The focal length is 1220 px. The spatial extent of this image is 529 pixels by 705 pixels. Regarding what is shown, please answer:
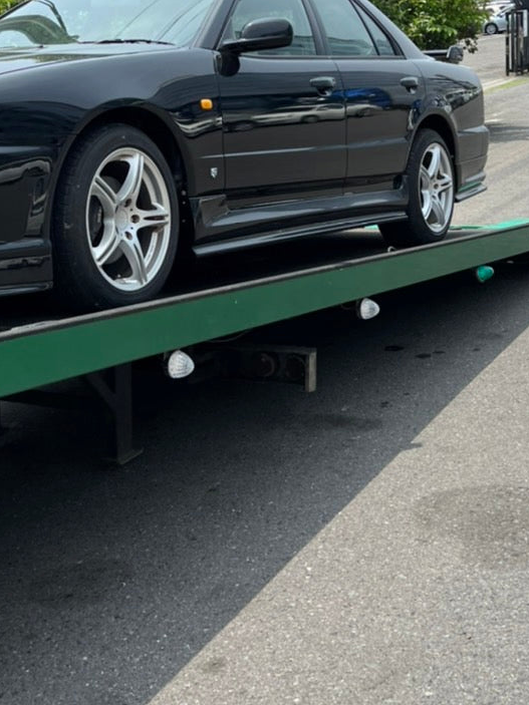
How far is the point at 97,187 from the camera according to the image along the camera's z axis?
13.0 feet

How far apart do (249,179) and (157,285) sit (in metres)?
0.79

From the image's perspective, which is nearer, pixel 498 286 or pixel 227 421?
pixel 227 421

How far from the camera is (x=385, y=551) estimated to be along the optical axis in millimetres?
4144

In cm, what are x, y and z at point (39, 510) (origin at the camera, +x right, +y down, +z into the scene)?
(-85, 59, 468)

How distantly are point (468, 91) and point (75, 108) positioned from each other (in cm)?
392

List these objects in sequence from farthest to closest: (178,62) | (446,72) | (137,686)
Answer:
(446,72)
(178,62)
(137,686)

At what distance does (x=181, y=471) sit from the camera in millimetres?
5028

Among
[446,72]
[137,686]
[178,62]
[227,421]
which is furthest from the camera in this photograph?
[446,72]

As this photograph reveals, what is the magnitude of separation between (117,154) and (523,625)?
1.92 m

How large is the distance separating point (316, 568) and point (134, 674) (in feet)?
2.67

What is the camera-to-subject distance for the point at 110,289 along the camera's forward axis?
3.96m

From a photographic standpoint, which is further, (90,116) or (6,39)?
(6,39)

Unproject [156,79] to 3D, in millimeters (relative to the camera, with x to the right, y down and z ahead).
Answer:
(-381, -958, 4197)

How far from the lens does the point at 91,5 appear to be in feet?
16.7

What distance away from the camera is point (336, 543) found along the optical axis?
4.24m

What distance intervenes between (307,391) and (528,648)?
227 cm

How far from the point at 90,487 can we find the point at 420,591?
1.58 m

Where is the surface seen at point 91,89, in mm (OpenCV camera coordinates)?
(-560, -850, 3868)

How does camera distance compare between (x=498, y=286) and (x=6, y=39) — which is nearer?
(x=6, y=39)

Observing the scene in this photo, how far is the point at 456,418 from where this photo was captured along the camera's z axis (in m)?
5.47

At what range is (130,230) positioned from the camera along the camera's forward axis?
411 centimetres

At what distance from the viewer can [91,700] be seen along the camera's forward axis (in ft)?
11.0
